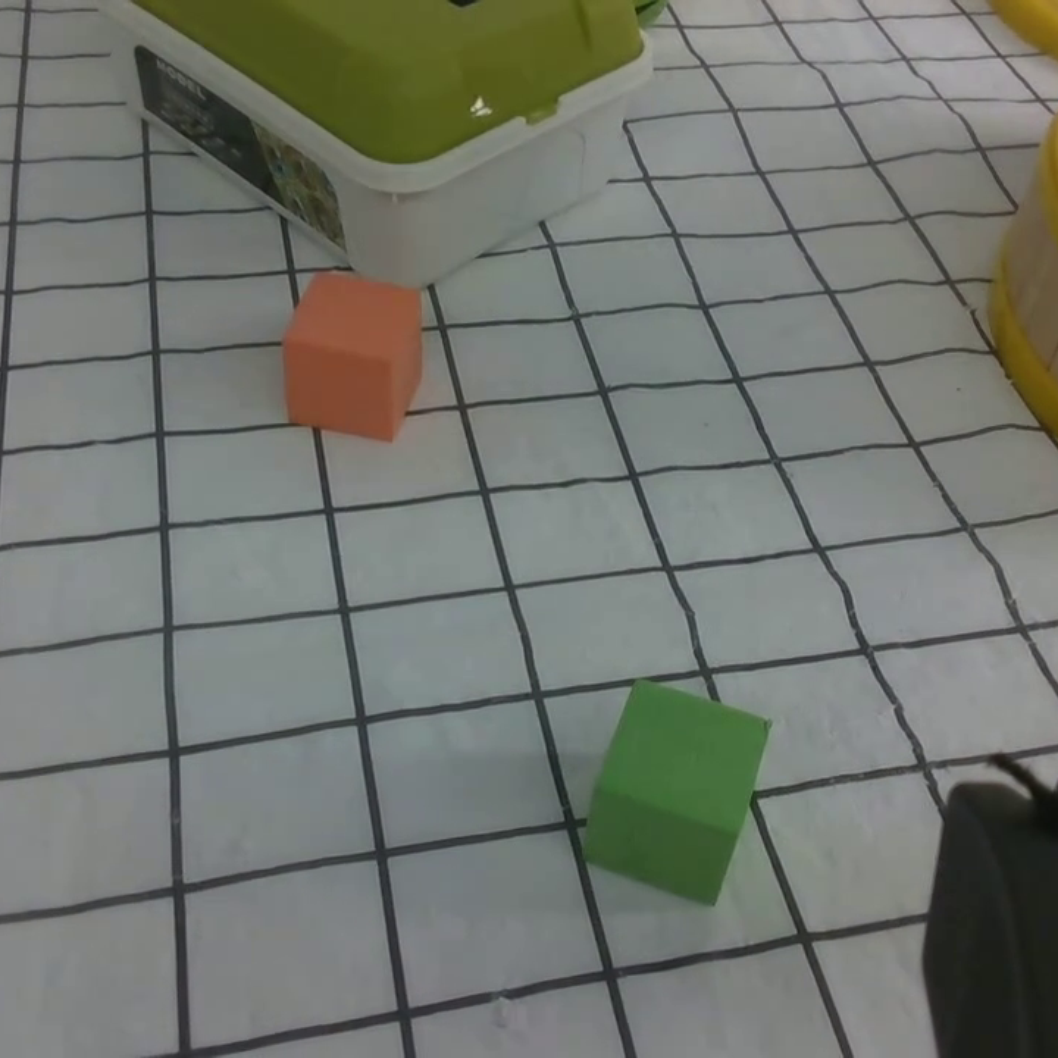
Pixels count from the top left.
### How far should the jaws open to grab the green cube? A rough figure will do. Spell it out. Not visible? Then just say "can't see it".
Thirty-five millimetres

